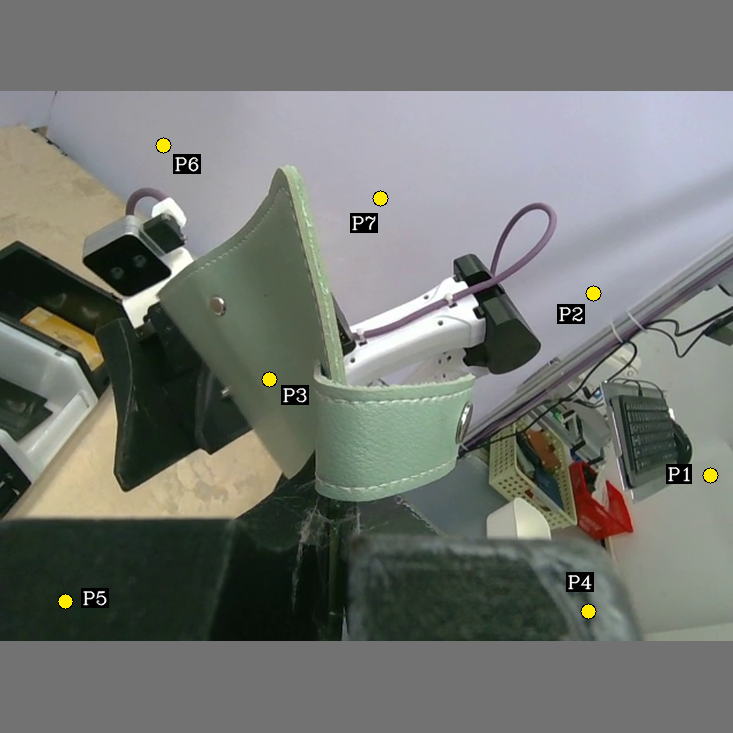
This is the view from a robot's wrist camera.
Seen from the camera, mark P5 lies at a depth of 1.2 in.
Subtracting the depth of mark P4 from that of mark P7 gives 29.0 in.
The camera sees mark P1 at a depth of 103.7 in.
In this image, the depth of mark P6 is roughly 31.5 in.
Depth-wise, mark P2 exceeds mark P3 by 25.0 in.
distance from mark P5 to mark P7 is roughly 31.5 in
